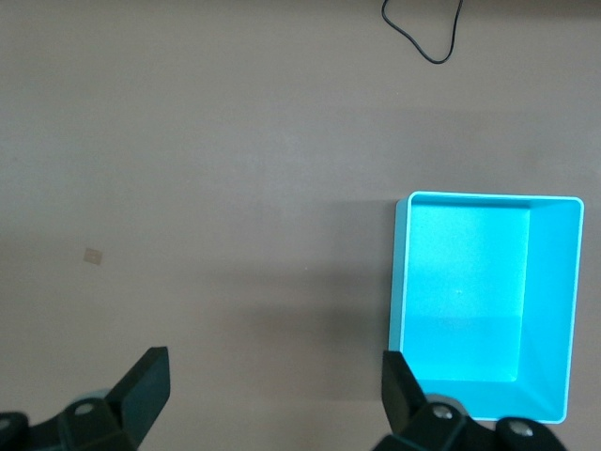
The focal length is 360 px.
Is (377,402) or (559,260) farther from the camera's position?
(377,402)

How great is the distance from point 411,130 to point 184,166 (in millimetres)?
371

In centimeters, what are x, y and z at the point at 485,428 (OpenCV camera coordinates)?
(5.3, 5.9, 10.5)

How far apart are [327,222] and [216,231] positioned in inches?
7.14

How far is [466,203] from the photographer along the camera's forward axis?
0.586 meters

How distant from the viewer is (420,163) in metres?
0.586

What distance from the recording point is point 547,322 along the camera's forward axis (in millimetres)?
543

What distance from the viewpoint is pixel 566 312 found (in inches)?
19.92

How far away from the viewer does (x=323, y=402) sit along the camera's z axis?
24.02 inches

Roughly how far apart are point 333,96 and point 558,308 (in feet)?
1.517

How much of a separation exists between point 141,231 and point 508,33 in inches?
26.47

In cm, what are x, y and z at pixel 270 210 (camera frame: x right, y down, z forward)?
(-5.2, -2.6, 59.1)

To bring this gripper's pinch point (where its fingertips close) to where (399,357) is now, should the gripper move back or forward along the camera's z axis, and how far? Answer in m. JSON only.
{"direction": "back", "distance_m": 0.025}

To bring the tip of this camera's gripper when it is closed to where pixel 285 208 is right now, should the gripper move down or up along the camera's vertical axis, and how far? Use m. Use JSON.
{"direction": "up", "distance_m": 0.090}

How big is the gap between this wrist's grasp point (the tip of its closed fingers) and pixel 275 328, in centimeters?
45.4

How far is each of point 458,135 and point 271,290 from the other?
1.293 feet

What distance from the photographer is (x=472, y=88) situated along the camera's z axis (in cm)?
57.9

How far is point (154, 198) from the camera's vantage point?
0.591 m

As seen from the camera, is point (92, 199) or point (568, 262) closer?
point (568, 262)

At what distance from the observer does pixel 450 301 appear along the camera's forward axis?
599 mm

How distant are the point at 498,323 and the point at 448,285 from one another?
10.8 centimetres

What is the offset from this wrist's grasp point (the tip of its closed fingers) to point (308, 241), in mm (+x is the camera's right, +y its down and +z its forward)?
(20, -35, 430)

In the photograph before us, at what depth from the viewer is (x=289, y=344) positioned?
0.604m

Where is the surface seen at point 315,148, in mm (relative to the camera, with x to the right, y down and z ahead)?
(20, -126, 585)
